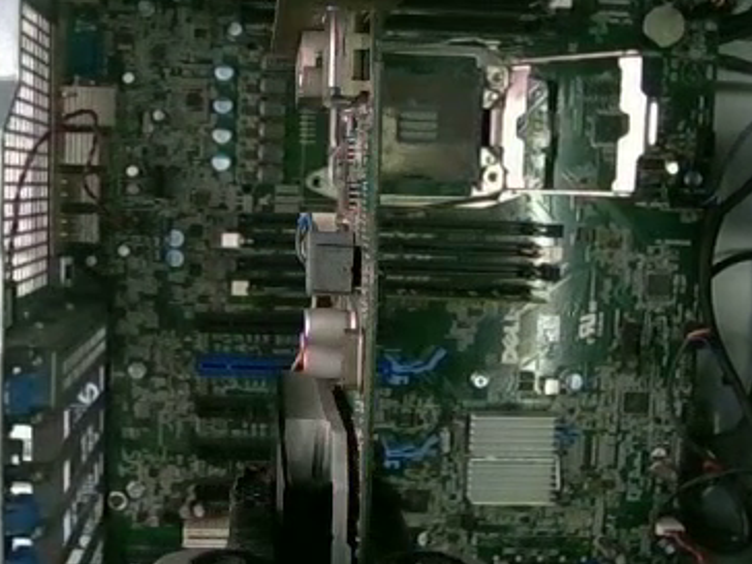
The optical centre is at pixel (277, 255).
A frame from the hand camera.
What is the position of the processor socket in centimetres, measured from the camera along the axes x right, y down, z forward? (7.9, -5.8, 38.1)
